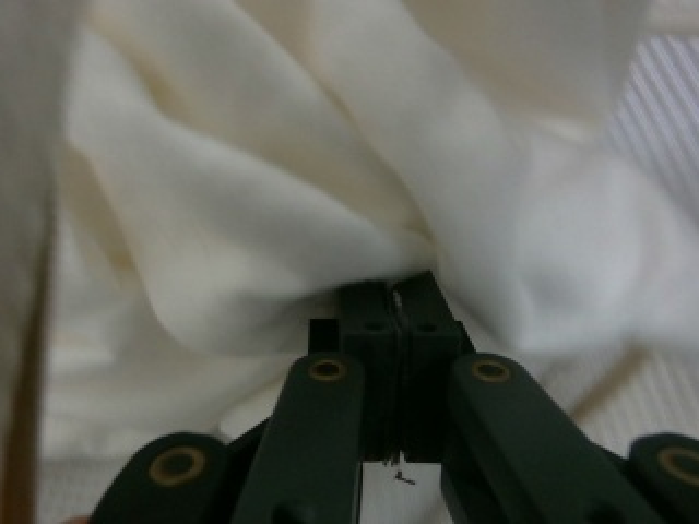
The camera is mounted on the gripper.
The distance between the lens and the soft white cloth located at 239,206 is 9.4 centimeters.
Along the camera's viewing axis, the surface at 315,125 is 10.0 centimeters out.
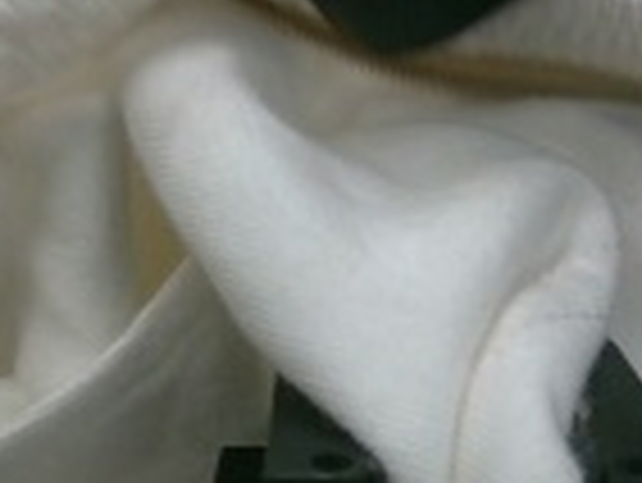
The distance between the lens and the white cloth located at 375,239 is 8.6 centimeters.
Along the camera's viewing axis, the surface at 143,6 is 9.2 centimeters out.
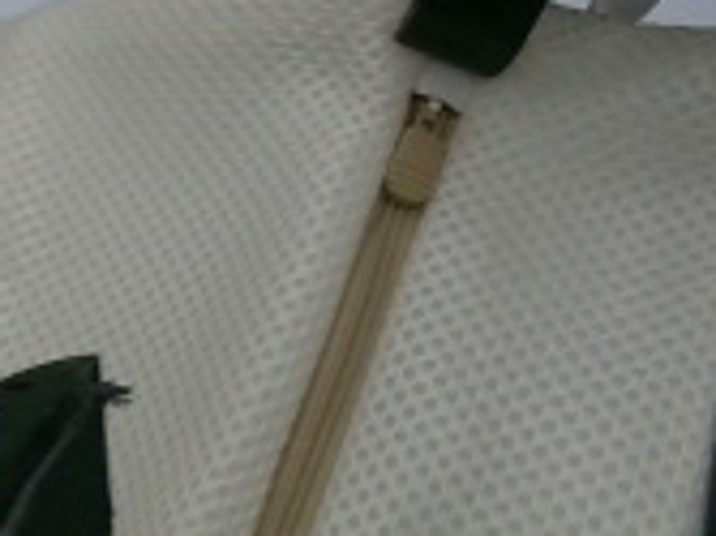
The distance between the lens and the surface at 670,400 is 16.4 centimeters.
Along the camera's viewing axis, the surface at 662,328 is 17.2 centimeters out.
